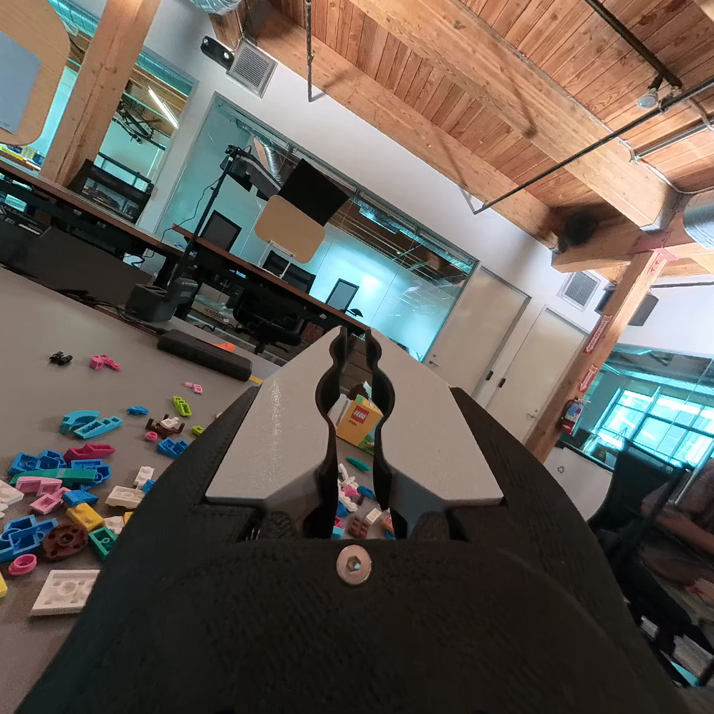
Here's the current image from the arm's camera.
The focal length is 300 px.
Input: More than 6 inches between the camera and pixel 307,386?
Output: No
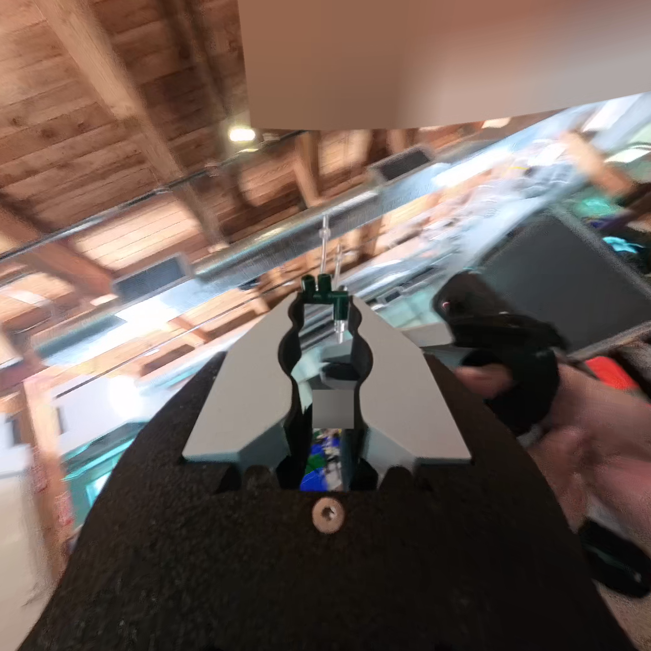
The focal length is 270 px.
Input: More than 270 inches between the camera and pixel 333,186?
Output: No
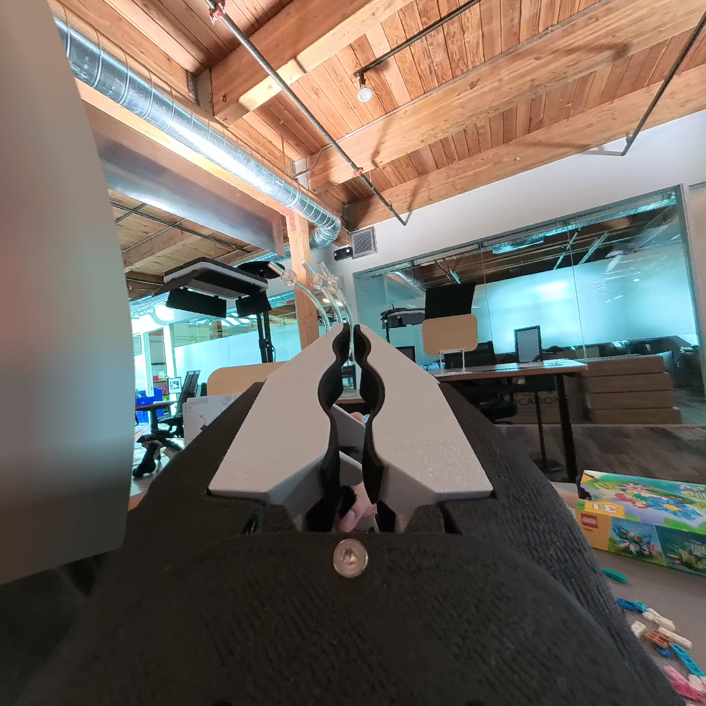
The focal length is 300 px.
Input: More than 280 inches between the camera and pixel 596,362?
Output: No
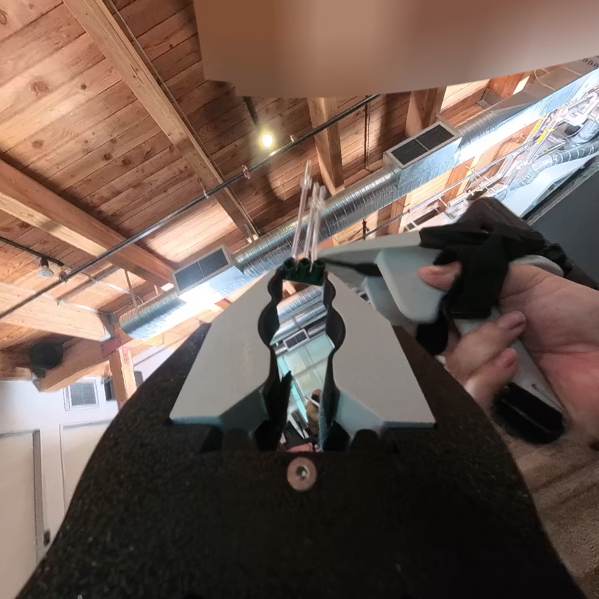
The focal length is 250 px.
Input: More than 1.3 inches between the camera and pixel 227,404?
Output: Yes
